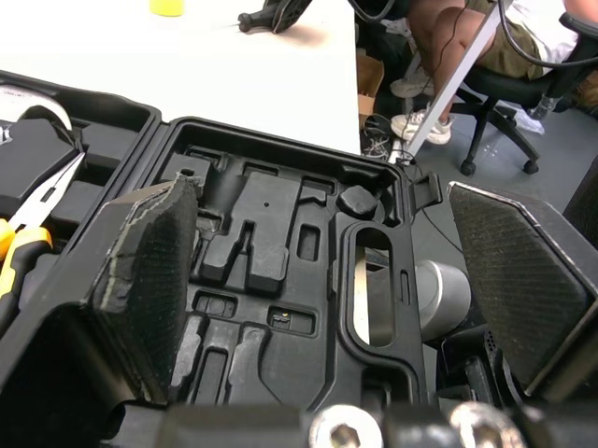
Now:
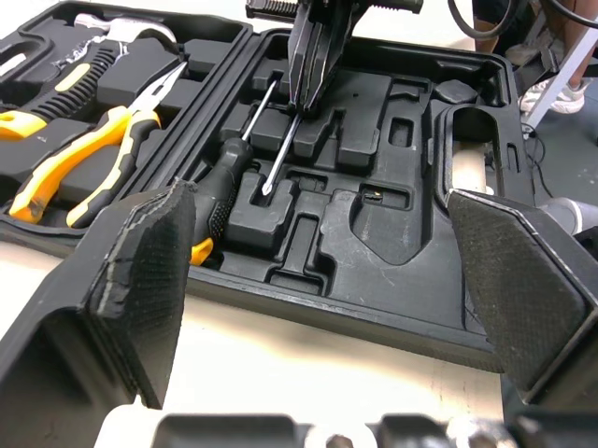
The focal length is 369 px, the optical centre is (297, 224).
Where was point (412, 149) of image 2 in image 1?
[319, 264]
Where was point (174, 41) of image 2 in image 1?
[68, 125]
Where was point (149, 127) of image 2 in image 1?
[36, 251]
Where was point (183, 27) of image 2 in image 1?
[80, 106]
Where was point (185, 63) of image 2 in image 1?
[82, 155]
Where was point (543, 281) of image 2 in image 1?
on the gripper
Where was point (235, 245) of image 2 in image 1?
hidden
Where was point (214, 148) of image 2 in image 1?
hidden
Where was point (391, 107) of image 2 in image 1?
[300, 213]
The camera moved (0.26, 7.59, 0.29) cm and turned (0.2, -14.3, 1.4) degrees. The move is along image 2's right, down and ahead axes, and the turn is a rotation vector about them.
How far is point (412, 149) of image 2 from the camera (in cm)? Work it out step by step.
In image 1: (319, 264)
Lens distortion: small
With the camera's turn undone = (319, 264) rotated by (-0.2, 14.3, -1.4) degrees = (416, 266)
Parallax in y = 266 − 149 = 117 px
Pixels from centre = 266 − 224 = 42 px
Depth = (focal length × move down − pixels from centre × move ahead) ÷ parallax = (369 × 7.59 − 42 × 0.29) ÷ 117 = (2800.71 − 12.18) ÷ 117 = 2788.53 ÷ 117 = 23.8 cm
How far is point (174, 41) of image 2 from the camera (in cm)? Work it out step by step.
In image 1: (68, 125)
Lens distortion: small
With the camera's turn undone = (68, 125) rotated by (-0.2, 14.3, -1.4) degrees = (179, 141)
Parallax in y = 141 − 41 = 100 px
Pixels from centre = 141 − 224 = -83 px
Depth = (focal length × move down − pixels from centre × move ahead) ÷ parallax = (369 × 7.59 − (-83) × 0.29) ÷ 100 = (2800.71 − (-24.07)) ÷ 100 = 2824.78 ÷ 100 = 28.2 cm
